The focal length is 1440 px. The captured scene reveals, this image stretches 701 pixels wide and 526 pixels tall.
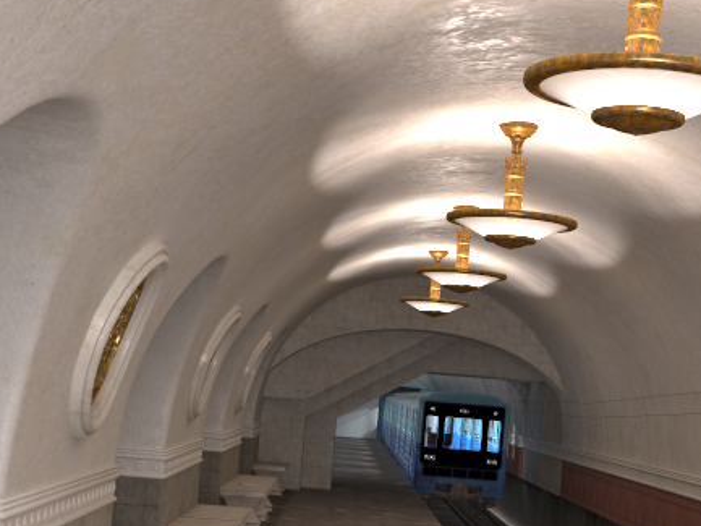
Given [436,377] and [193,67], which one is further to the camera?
[436,377]

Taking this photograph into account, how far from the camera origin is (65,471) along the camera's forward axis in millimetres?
8170

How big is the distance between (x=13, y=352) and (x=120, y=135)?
1258mm

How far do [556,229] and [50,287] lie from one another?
517 cm

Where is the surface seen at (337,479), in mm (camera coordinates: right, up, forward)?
(-278, -4669, 30708)

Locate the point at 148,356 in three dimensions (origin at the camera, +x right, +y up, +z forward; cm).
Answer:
(-177, -83, 1262)

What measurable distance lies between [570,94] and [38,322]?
103 inches

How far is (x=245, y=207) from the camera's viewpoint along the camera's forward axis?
10.3 meters

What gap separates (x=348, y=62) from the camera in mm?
7933

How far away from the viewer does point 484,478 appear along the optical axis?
109 ft

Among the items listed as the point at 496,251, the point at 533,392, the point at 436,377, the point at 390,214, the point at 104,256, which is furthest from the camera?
the point at 436,377

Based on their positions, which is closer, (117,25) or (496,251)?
(117,25)

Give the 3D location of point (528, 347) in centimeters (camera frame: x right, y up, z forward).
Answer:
(315, -149, 2529)

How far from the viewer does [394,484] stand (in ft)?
100

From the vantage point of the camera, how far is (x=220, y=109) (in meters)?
7.20

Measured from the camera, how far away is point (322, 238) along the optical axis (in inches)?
610

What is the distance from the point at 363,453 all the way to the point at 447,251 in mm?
25775

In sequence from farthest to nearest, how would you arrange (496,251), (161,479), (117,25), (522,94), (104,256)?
1. (496,251)
2. (161,479)
3. (522,94)
4. (104,256)
5. (117,25)

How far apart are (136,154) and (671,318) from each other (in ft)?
32.6

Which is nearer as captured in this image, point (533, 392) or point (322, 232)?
point (322, 232)

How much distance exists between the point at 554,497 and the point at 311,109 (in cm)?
1977

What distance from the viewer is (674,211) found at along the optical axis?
12192 mm

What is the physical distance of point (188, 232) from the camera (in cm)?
914
